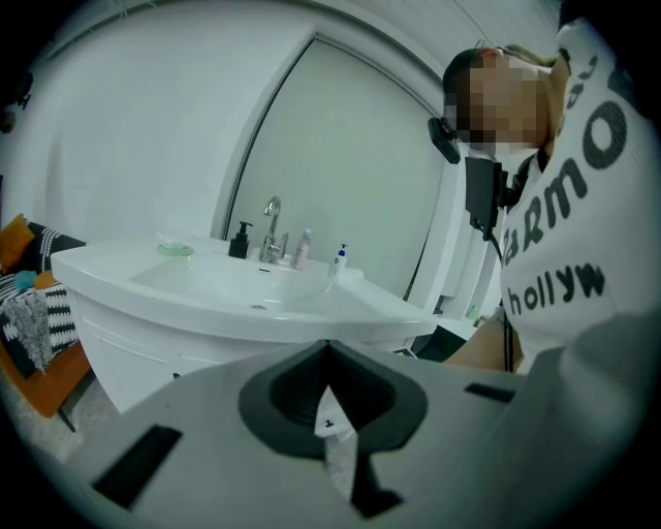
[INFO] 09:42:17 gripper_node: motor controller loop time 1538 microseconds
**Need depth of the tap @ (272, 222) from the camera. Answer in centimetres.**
58.7

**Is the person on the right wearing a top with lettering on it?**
Yes, there are dark letters printed on the top.

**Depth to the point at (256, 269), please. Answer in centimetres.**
56.1

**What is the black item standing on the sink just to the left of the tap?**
A pump bottle

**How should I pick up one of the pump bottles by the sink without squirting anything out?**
Grip its body, not the pump

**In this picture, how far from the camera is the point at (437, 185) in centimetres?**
121.7

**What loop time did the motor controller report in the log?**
1538 microseconds

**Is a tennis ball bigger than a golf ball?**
Yes, a tennis ball is noticeably bigger than a golf ball.

